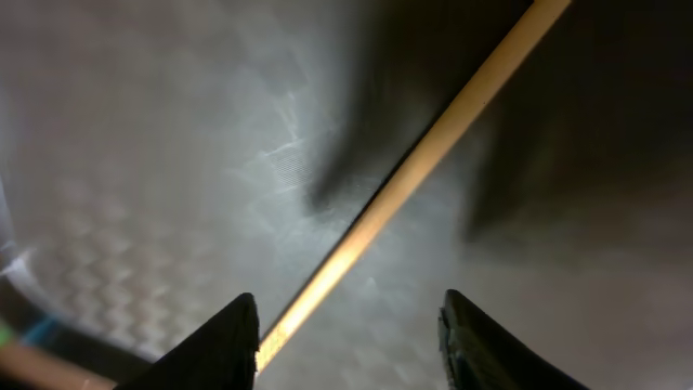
Is it more than 7 cm from the camera to the surface at (99, 238)?
Answer:
yes
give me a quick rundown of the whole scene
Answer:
A thin, light wooden stick lies diagonally on a grey, textured surface, with two dark gripper fingers at the bottom of the frame. Dark shadows fall across the upper right, and there's something blurry with a bit of green and blue in the lower left corner.
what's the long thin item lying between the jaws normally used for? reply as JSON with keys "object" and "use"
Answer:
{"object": "wooden stick, possibly a chopstick", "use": "if a chopstick, picking up food when eating"}
Can you tell how far the surface at (204, 28) is from the camera?
Answer:
9.5 cm
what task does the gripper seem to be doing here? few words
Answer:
probably lining up to pick something up
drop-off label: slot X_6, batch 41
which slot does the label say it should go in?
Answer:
slot X_6
Distance from camera: which is greater, the chopstick @ (433, 147) or the surface at (113, 358)?
Answer:
the surface at (113, 358)
